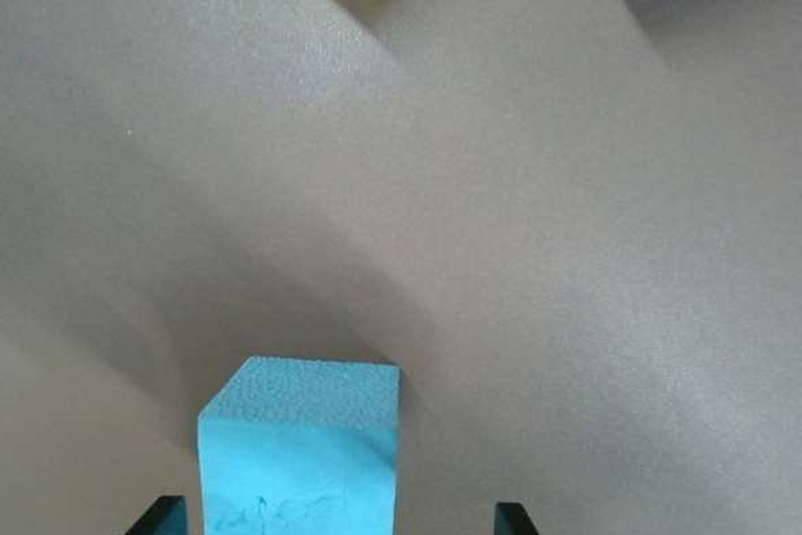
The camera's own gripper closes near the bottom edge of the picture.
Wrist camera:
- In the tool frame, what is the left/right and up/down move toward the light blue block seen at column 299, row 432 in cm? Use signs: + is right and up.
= (-1.1, +3.4)
